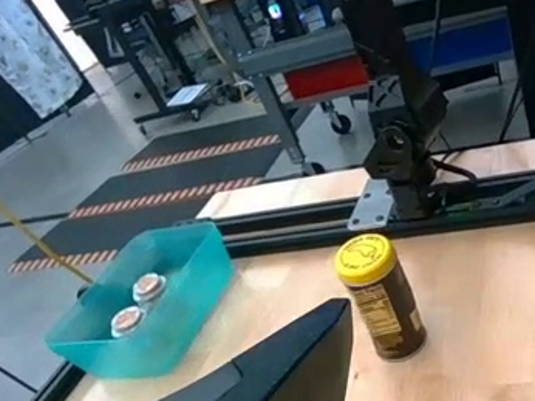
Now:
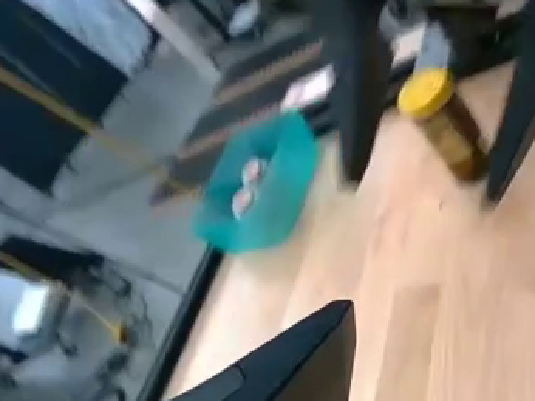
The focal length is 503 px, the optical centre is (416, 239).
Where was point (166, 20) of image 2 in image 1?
[102, 75]
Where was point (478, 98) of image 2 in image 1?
[416, 265]
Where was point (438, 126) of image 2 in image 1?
[371, 295]
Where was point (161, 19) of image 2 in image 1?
[97, 73]
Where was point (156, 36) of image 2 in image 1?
[87, 88]
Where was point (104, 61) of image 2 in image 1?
[18, 98]
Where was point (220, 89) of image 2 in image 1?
[139, 158]
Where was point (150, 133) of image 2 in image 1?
[46, 184]
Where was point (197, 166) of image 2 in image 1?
[89, 230]
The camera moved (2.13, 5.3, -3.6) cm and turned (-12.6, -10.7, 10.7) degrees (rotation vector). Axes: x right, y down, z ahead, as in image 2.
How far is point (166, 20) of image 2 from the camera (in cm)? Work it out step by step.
In image 1: (102, 75)
Lens distortion: small
With the camera's turn undone = (102, 75) rotated by (12.6, 10.7, -10.7) degrees = (167, 20)
Disparity in x = 167 − 166 = 1 px, too small to triangulate
Depth by eye ≈ 512.5 cm
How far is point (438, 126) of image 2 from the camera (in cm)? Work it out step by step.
In image 1: (371, 295)
Lens distortion: small
With the camera's turn undone = (371, 295) rotated by (12.6, 10.7, -10.7) degrees = (466, 183)
Disparity in y = 183 − 126 = 57 px
Pixels from centre = 183 − 239 = -56 px
Depth = (focal length × move down − pixels from centre × move ahead) ÷ disparity = (503 × 5.3 − (-56) × (-3.6)) ÷ 57 = (2665.9 − 201.6) ÷ 57 = 2464.3 ÷ 57 = 43.2 cm
